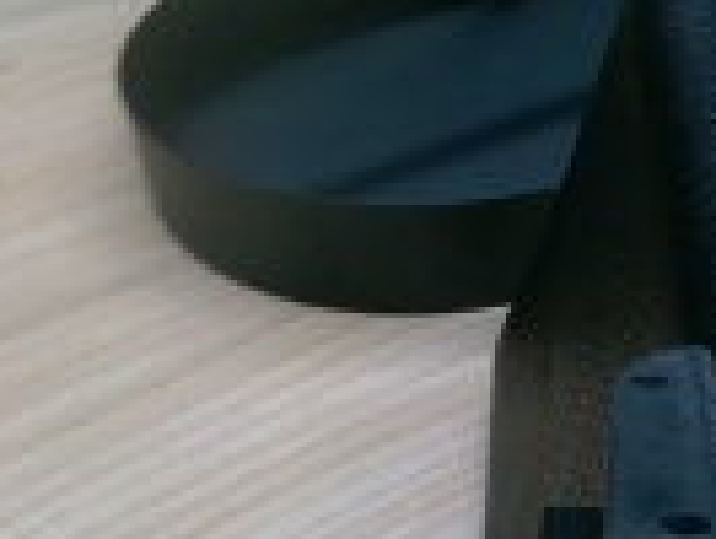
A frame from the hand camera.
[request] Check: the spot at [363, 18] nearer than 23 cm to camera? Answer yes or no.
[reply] No.
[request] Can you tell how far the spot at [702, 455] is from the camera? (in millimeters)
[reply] 84 mm.
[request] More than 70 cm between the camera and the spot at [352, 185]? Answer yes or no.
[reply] No.
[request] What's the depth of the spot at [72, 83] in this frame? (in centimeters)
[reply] 38.2 cm.
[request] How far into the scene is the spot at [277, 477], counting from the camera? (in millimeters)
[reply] 241 mm.
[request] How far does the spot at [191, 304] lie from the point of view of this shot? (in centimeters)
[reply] 28.9 cm.
